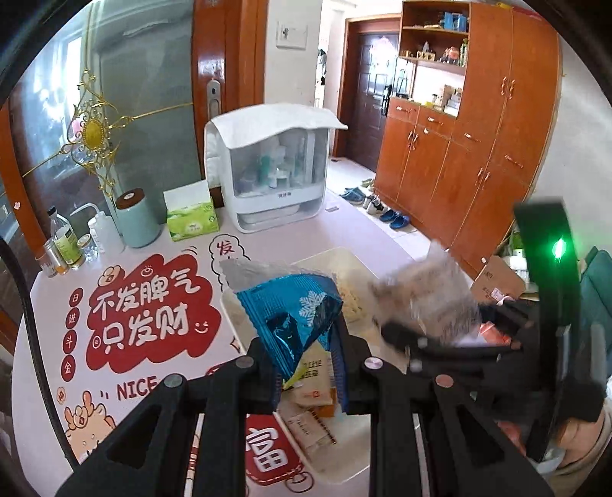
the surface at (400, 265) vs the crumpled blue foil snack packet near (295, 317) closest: The crumpled blue foil snack packet near (295, 317).
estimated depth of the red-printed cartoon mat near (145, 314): 15.2 inches.
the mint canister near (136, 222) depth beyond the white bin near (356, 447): 9.0 inches.
